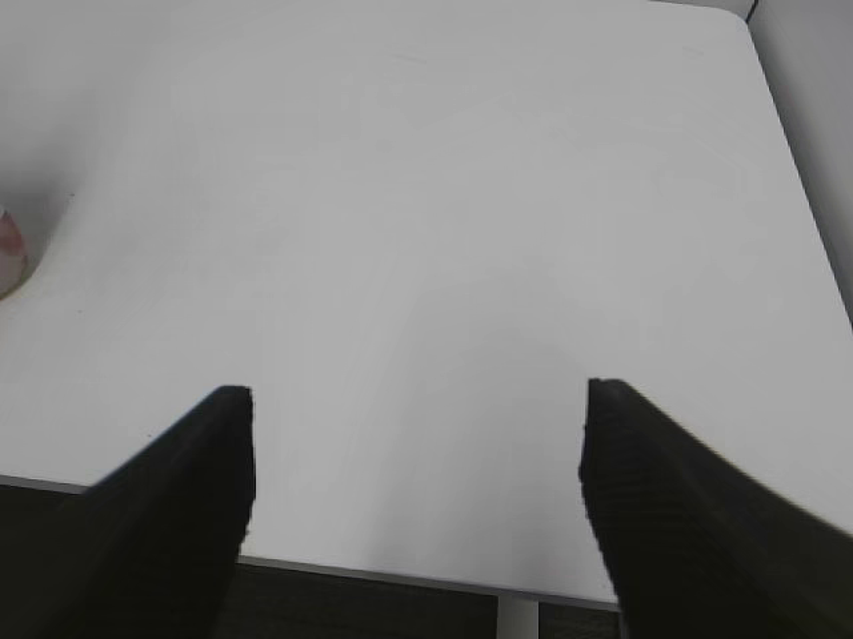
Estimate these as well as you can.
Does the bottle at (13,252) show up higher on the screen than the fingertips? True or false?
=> True.
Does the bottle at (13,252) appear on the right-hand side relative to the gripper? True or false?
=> false
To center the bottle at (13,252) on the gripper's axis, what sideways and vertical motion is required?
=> The alignment correction needed for the bottle at (13,252) in the gripper's frame is 243 mm left and 69 mm down.
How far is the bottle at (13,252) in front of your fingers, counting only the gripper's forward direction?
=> The approach depth from the fingertips to the bottle at (13,252) is about 282 mm.
